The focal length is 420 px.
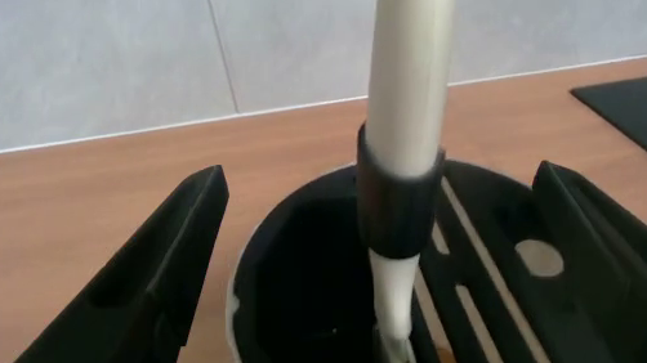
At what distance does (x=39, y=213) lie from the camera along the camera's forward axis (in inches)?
19.12

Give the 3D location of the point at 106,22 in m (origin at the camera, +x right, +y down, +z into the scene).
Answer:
(-0.280, -0.205, 0.563)

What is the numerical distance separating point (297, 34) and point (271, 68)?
0.212 ft

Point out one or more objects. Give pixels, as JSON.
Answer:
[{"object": "utensil", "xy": [411, 63]}]

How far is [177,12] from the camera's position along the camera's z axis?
56.9 centimetres

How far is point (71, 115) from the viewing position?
634mm

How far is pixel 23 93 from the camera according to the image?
0.604 metres

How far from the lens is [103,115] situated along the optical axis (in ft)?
2.108

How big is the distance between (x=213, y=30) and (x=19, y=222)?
0.332 meters

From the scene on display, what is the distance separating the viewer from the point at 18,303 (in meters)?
0.387

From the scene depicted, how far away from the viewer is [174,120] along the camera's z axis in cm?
66.5

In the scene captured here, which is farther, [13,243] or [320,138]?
[320,138]

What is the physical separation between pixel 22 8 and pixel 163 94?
0.605 ft

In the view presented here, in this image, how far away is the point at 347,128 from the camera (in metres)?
0.605

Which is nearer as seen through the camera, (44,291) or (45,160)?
(44,291)

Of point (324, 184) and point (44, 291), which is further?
point (44, 291)

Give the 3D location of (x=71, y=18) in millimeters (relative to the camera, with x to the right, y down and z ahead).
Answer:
(-318, -206, 554)

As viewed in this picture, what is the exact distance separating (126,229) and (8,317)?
0.124 metres
